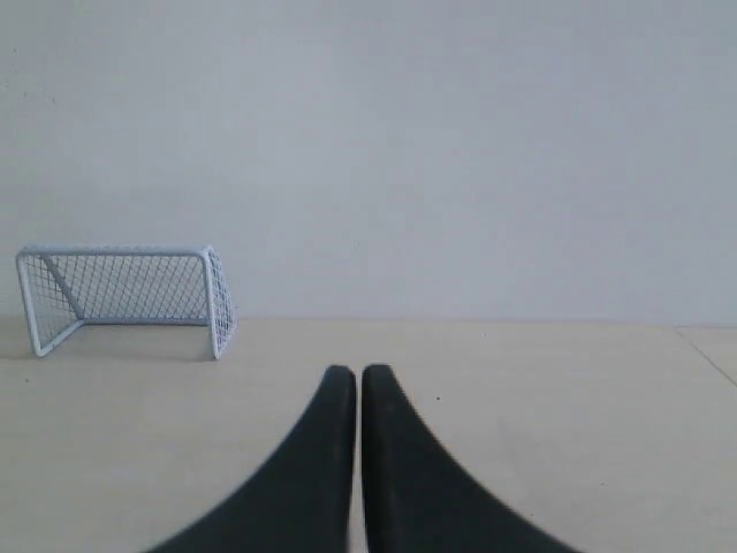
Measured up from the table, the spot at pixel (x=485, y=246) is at 101 millimeters.
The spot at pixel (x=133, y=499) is 0 millimeters above the table.
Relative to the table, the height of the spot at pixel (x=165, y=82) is 284 millimeters.
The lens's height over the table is 312 millimeters.
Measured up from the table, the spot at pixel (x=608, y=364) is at 0 millimeters.
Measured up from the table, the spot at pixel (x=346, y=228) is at 121 millimeters.
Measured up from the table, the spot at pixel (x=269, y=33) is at 333 millimeters.
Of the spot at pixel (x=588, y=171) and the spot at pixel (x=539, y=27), the spot at pixel (x=539, y=27) is higher.
